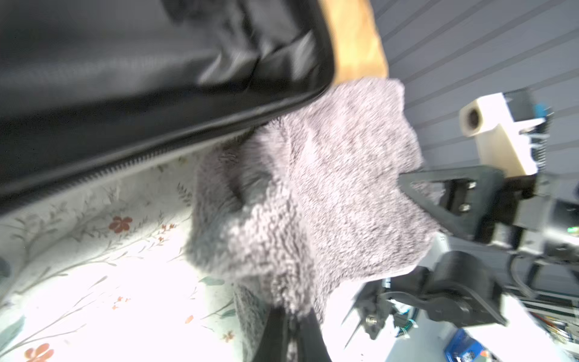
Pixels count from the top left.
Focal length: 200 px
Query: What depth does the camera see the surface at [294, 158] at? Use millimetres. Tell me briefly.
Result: About 176 mm.
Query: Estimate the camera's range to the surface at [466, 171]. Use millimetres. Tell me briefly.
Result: About 187 mm from the camera.
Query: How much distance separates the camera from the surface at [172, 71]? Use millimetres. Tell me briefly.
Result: It's 188 mm away.
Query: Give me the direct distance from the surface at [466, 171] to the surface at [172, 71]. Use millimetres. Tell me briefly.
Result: Estimated: 286 mm.
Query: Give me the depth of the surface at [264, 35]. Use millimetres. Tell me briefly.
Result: Somewhere near 215 mm.
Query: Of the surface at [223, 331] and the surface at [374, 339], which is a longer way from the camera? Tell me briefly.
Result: The surface at [374, 339] is deeper.
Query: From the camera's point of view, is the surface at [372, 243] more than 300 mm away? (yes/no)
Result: no
